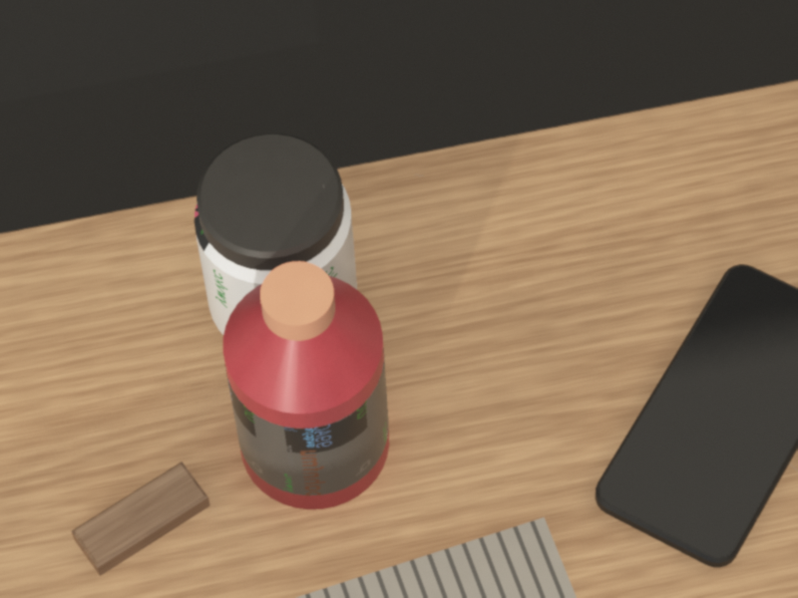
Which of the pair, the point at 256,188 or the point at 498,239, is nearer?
the point at 256,188

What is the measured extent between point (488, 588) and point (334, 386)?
5.04 inches

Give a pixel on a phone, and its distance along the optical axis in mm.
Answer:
(714, 425), 1168 mm

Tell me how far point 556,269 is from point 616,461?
10.7 cm

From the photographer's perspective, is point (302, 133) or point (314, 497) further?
point (302, 133)

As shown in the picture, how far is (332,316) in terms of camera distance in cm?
106.5

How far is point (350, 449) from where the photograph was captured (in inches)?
44.11

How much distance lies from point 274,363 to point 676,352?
0.21m

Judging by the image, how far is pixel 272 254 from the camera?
3.665 ft

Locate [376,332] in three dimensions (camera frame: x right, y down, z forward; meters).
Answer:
(-0.009, 0.014, 1.092)

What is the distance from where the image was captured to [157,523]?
1.15m

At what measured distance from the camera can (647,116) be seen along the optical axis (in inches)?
49.57

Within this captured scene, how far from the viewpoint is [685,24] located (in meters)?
1.40

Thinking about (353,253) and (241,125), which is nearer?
(353,253)

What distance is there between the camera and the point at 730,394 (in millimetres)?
1175

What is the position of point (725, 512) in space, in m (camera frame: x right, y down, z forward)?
(0.144, 0.094, 1.146)

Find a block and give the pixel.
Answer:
[141,518]

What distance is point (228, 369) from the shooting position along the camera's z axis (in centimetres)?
108.9

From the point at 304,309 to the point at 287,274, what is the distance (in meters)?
0.02
